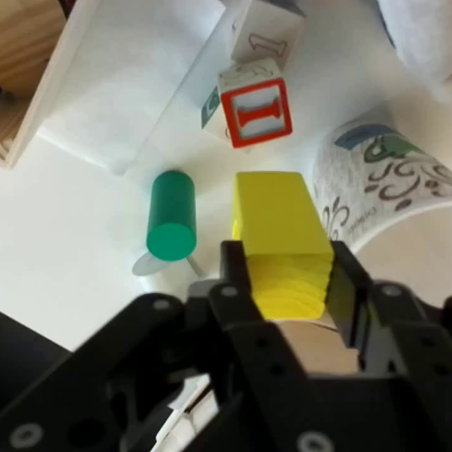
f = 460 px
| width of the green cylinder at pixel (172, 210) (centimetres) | 2.7 |
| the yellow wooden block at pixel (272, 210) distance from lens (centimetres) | 17.4 |
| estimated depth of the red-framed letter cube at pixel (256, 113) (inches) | 8.4 |
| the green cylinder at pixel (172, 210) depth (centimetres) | 25.9 |
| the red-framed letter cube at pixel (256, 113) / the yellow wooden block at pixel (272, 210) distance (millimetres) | 61 |
